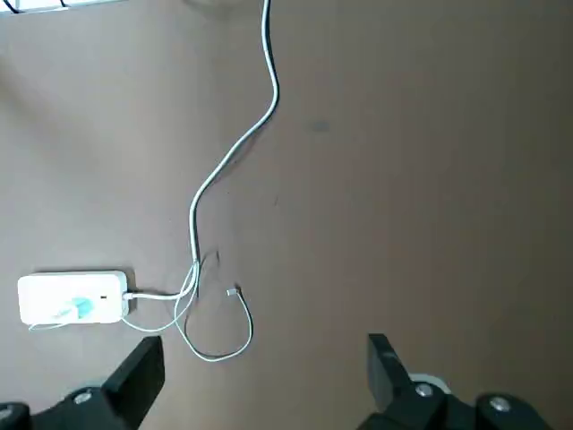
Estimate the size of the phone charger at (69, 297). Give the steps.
Physical size: about 18.6 cm
Endpoints: (19, 299), (123, 296)
Size in pixels = sqrt((123 - 19)^2 + (299 - 296)^2) = 104 px
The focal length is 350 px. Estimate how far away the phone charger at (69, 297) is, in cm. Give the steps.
Distance from the camera = focal length * physical size / size in pixels = 350 * 18.6 / 104 = 62.6 cm
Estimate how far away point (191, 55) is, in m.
0.61
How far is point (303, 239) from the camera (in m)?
0.63
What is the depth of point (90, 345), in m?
0.64
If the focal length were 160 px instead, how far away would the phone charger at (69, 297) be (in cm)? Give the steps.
Distance from the camera = focal length * physical size / size in pixels = 160 * 18.6 / 104 = 28.6 cm
